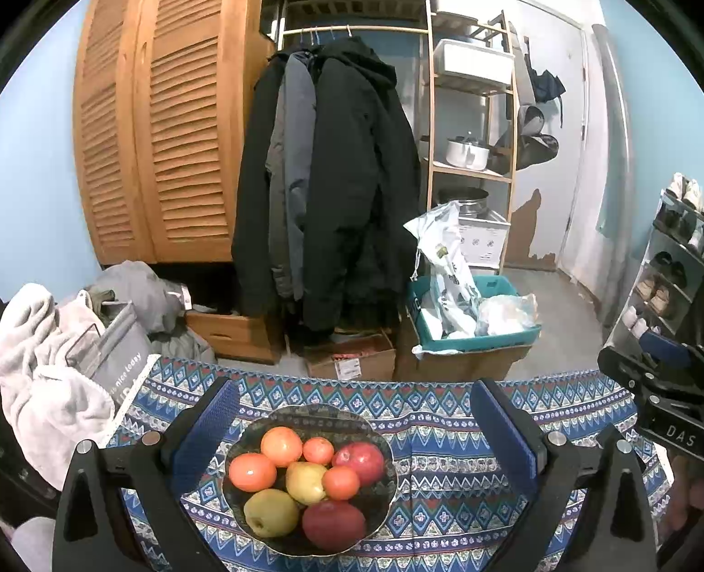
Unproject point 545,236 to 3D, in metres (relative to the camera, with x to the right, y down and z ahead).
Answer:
(1.349, -0.362, 1.599)

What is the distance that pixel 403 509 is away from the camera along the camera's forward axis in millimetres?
283

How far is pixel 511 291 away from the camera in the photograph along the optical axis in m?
0.782

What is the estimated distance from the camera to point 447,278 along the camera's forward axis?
2.148ft

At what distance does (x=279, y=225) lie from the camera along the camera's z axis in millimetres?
621

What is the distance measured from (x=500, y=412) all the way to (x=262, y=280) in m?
0.673

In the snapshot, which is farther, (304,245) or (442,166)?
(442,166)

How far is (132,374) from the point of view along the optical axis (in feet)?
1.448

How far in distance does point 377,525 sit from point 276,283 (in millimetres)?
585

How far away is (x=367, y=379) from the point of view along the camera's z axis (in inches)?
33.08

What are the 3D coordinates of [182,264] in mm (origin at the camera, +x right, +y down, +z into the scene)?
(-639, -87, 916)

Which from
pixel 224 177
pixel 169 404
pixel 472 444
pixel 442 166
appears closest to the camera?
pixel 472 444

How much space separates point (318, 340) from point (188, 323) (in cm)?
49.1

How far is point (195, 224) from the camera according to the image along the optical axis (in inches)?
28.03

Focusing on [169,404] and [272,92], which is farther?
[272,92]

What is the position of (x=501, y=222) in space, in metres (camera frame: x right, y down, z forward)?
(0.473, -0.205, 0.782)

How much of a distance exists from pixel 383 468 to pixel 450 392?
7.83 inches

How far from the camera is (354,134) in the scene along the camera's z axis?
0.555 metres

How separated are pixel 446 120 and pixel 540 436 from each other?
1.156 m

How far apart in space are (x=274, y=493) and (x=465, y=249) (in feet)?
2.720

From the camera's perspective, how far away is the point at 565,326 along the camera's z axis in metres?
1.181

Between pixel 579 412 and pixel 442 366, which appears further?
pixel 442 366

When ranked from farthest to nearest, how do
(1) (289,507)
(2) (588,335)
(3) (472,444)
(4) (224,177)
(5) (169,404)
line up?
(2) (588,335), (4) (224,177), (5) (169,404), (3) (472,444), (1) (289,507)
